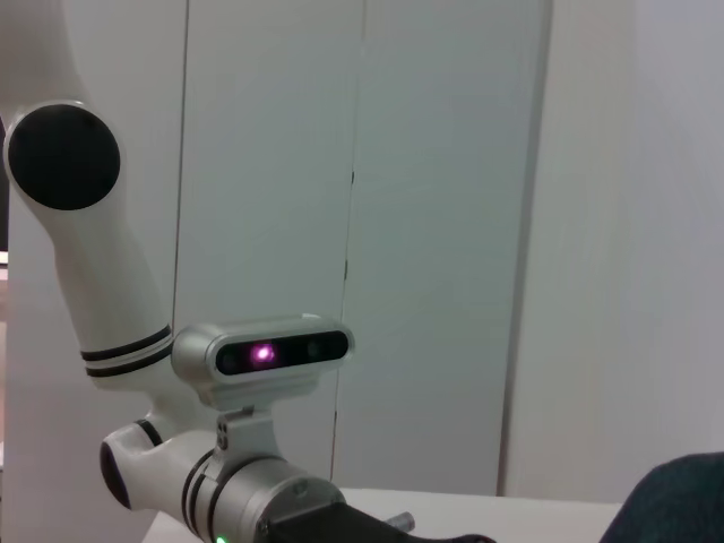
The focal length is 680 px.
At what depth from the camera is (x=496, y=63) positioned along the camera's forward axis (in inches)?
51.08

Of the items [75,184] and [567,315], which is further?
[567,315]

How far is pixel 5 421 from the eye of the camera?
1.48 m

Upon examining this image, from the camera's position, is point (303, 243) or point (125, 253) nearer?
point (125, 253)

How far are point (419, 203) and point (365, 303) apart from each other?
0.724 ft

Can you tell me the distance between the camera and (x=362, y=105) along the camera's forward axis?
4.246 ft

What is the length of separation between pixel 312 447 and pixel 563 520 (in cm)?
69.5

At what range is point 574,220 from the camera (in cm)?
112.6

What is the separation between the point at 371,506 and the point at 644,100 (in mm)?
635

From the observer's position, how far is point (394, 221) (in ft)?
4.32

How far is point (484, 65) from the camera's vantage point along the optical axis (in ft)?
4.25

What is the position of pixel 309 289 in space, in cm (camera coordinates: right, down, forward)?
(-11.7, 2.9, 132.8)

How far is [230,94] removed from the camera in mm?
1288

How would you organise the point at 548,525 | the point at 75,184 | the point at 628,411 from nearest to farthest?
the point at 75,184
the point at 548,525
the point at 628,411

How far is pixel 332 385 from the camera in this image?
1.34 m

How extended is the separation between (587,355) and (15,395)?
46.76 inches

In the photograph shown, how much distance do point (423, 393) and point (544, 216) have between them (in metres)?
0.41

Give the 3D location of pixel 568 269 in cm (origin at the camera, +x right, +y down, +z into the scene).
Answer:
(33.1, -0.7, 114.3)

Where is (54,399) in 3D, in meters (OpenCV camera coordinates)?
(-0.678, 0.271, 1.491)

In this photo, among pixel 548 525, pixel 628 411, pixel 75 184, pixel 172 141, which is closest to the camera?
pixel 75 184

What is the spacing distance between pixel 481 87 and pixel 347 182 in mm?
309

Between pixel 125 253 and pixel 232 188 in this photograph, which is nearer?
pixel 125 253

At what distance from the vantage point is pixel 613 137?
1008 mm
